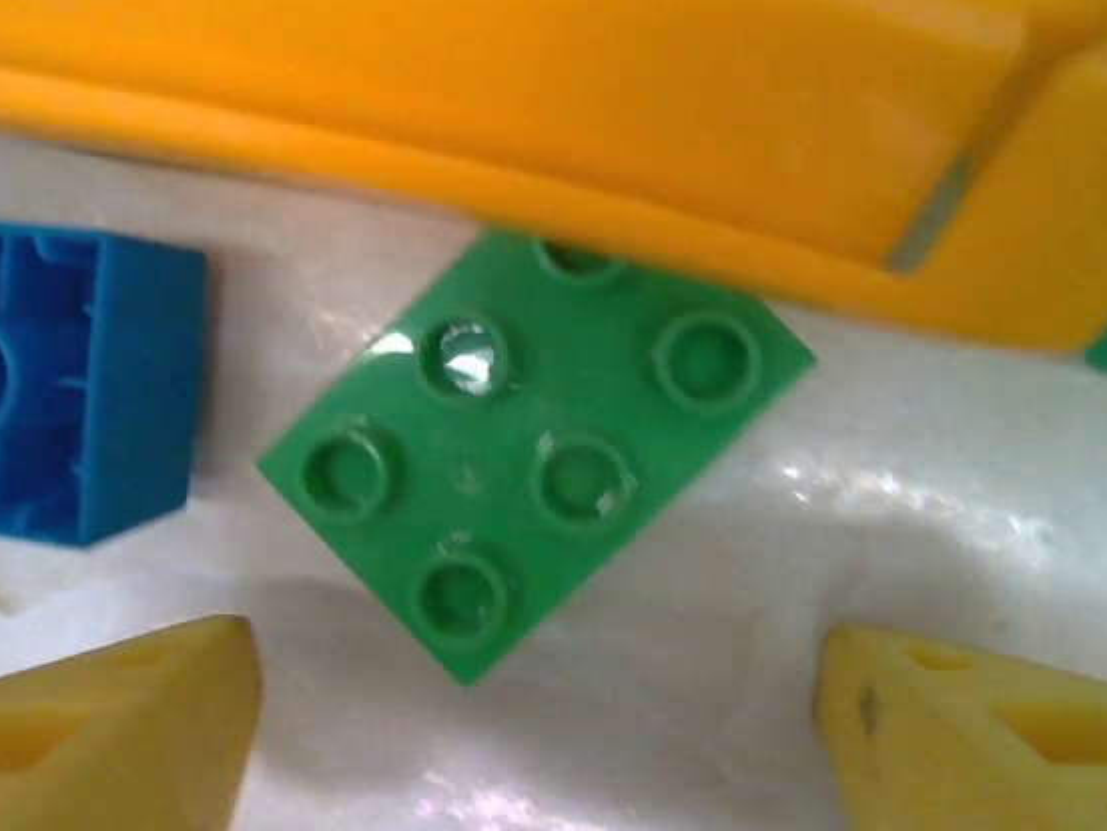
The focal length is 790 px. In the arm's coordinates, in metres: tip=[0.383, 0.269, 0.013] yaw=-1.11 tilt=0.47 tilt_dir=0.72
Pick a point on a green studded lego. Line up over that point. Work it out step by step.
Green studded lego: pixel (514, 428)
Going straight down, the gripper lands at: (548, 644)
Gap right in the picture ≈ -0.001 m
Gap up in the picture ≈ 0.028 m
Picture right, in the arm's axes = (cos(yaw), sin(yaw)) = (cos(-1.11), sin(-1.11)) = (0.445, -0.896)
Picture up, in the arm's axes = (-sin(yaw), cos(yaw)) = (0.896, 0.445)
Move = gap right · picture right + gap up · picture up = -0.001 · (0.445, -0.896) + 0.028 · (0.896, 0.445) = (0.025, 0.013) m
Target = tip + move = (0.383, 0.269) + (0.025, 0.013) = (0.408, 0.282) m
Distance to move = √(0.025² + 0.013²) = 0.028 m
Lined up before the move (within 0.02 m)? 0.028 ≥ 0.02, so no
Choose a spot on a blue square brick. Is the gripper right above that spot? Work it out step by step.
Blue square brick: pixel (47, 340)
Going straight down, the gripper lands at: (548, 644)
Gap right in the picture ≈ -0.049 m
Gap up in the picture ≈ 0.038 m
Picture right, in the arm's axes = (cos(yaw), sin(yaw)) = (cos(-1.11), sin(-1.11)) = (0.445, -0.896)
Picture up, in the arm's axes = (-sin(yaw), cos(yaw)) = (0.896, 0.445)
Move = gap right · picture right + gap up · picture up = -0.049 · (0.445, -0.896) + 0.038 · (0.896, 0.445) = (0.012, 0.061) m
Target = tip + move = (0.383, 0.269) + (0.012, 0.061) = (0.395, 0.330) m
Distance to move = √(0.012² + 0.061²) = 0.062 m
Lined up (within 0.02 m)? 0.062 ≥ 0.02, so no
